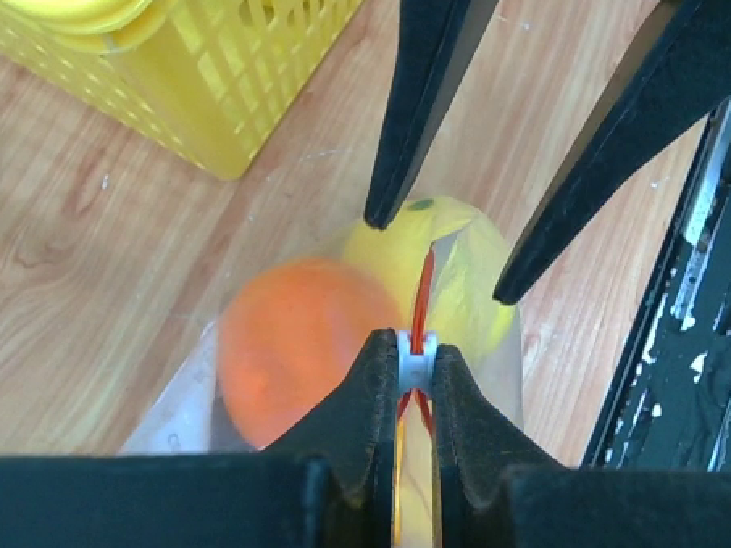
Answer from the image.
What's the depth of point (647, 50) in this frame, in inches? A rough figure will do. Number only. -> 4
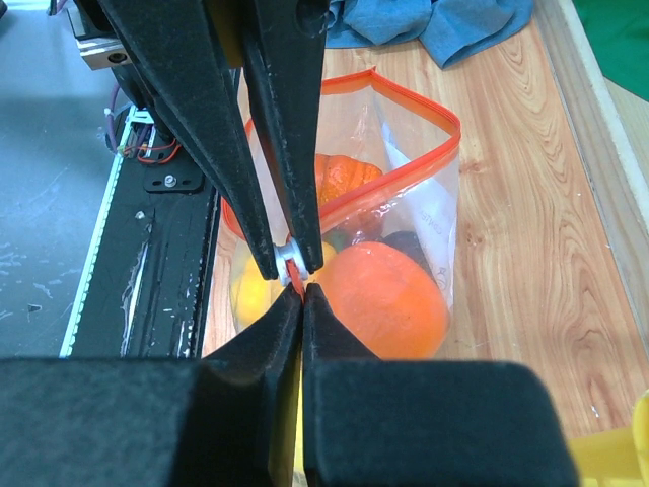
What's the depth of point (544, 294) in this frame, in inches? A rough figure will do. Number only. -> 15
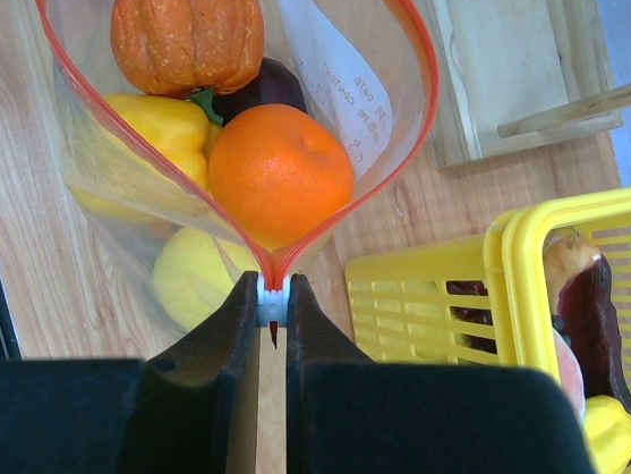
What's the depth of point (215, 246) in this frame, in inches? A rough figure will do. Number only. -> 9
